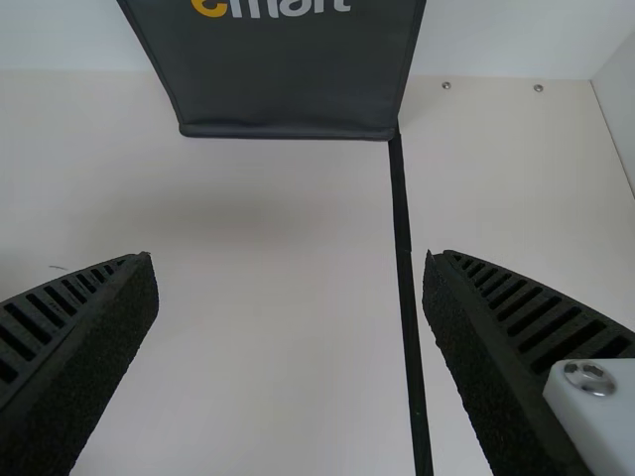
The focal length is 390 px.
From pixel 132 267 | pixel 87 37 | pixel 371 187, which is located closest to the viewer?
pixel 132 267

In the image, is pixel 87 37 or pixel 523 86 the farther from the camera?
pixel 523 86

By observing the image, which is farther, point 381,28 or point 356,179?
point 356,179

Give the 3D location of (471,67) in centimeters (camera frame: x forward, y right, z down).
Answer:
(58.2, 23.1, -25.5)

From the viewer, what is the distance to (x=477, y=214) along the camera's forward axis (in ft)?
1.618

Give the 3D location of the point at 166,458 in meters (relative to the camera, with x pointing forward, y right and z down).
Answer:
(0.377, -0.149, 0.216)

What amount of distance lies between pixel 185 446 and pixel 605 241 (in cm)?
53.8

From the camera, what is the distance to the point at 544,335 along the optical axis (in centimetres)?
7.8

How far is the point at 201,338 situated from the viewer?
0.425 metres

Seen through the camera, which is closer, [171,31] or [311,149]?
[171,31]

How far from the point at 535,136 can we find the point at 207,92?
44.9 centimetres

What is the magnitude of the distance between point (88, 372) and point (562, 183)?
58.1cm

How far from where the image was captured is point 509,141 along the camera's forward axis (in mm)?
543

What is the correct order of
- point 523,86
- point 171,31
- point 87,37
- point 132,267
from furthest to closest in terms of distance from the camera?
point 523,86 > point 87,37 > point 171,31 > point 132,267

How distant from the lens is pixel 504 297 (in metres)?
0.091

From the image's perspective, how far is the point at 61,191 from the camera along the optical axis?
50.2 cm

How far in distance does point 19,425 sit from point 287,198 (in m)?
0.444

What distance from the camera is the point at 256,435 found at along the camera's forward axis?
0.386 m

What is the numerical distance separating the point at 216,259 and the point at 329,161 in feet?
0.647

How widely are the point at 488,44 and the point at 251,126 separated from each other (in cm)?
35.3

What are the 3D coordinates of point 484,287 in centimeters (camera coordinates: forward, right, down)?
(9.5, 4.1, 1.2)

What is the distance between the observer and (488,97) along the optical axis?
57.6cm

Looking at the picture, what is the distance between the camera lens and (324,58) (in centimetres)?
42.5
